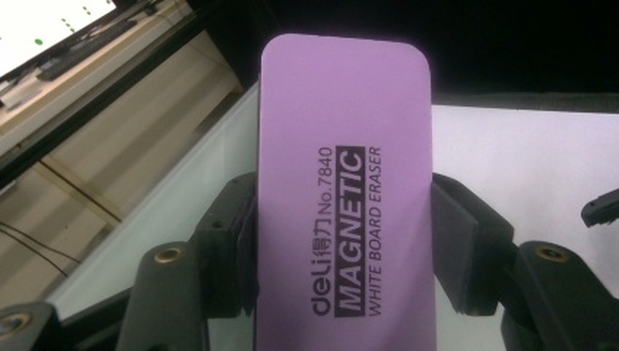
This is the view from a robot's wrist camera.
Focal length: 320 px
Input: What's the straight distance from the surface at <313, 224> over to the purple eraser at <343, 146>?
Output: 2.1cm
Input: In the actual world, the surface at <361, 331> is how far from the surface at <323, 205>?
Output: 3.2cm
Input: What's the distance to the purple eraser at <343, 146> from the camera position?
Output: 8.1cm
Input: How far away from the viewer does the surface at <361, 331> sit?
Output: 7.7cm
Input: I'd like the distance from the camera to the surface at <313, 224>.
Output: 7.8cm
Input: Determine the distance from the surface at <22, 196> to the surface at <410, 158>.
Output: 139.1cm
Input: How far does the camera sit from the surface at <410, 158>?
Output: 8.2cm
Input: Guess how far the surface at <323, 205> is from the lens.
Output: 7.8cm
